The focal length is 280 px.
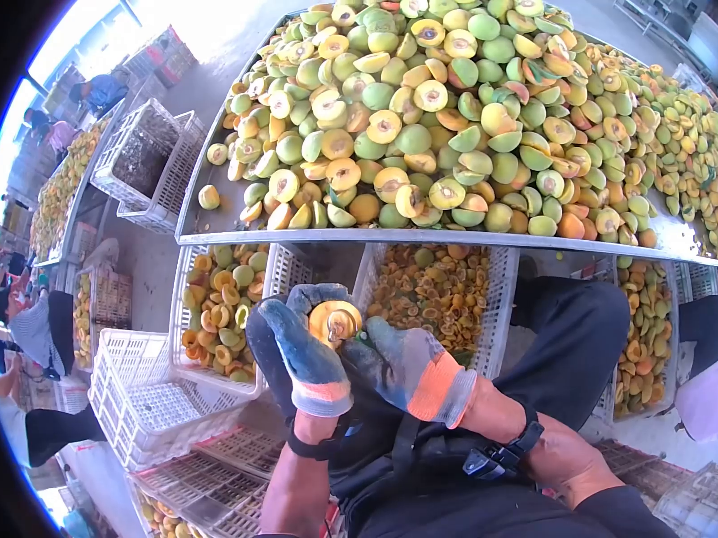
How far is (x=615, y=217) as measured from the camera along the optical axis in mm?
370

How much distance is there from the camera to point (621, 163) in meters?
0.37

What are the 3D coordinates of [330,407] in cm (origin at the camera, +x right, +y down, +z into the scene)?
(-3.0, 13.0, 23.6)

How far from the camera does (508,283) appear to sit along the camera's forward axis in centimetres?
56.8

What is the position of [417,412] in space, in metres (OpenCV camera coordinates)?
(0.053, 0.138, 0.235)

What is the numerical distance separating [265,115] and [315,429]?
672 mm

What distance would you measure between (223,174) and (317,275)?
0.46 metres

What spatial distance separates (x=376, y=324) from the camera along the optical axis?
273 millimetres

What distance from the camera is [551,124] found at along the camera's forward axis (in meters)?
0.39

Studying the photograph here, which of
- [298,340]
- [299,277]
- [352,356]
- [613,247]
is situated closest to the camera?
[298,340]

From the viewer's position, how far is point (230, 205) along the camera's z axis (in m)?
0.61

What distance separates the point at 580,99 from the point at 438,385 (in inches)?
25.56

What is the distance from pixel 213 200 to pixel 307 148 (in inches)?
10.93

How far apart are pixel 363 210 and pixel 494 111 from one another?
0.30m

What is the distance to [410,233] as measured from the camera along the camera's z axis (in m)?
0.46

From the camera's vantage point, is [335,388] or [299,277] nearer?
[335,388]

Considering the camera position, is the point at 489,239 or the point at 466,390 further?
the point at 489,239

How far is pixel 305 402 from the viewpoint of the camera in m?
0.24

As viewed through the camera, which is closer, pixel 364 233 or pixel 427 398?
pixel 427 398

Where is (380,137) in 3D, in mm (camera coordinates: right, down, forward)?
(32, -228, 439)

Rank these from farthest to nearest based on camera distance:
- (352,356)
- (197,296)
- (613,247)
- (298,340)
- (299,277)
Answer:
(299,277) > (197,296) > (613,247) > (352,356) > (298,340)

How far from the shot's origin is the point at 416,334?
0.864 feet

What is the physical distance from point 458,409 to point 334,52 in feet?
2.00
